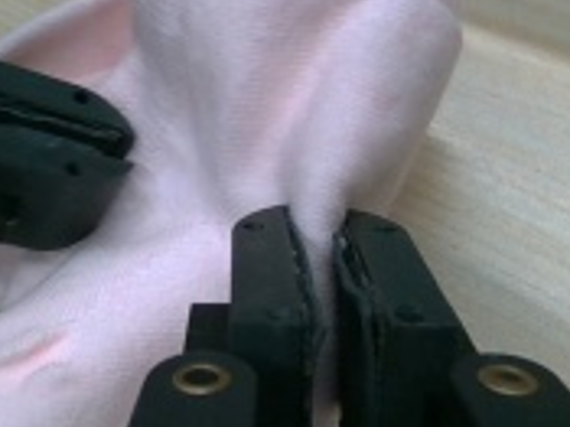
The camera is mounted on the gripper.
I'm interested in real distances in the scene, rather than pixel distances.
line length the spot at <535, 135> to the spot at <148, 334> - 87 millimeters.
the spot at <535, 135> camera depth - 140 millimeters.
closer one (the spot at <464, 187>, the spot at <379, 161>) - The spot at <379, 161>.
Euclidean the spot at <285, 60>–the spot at <464, 187> - 62 millimeters.
depth reading for the spot at <285, 60> - 90 millimeters.
d(the spot at <379, 161>, the spot at <454, 268>) - 50 millimeters.
the spot at <454, 268> z distance from camera - 133 millimeters.
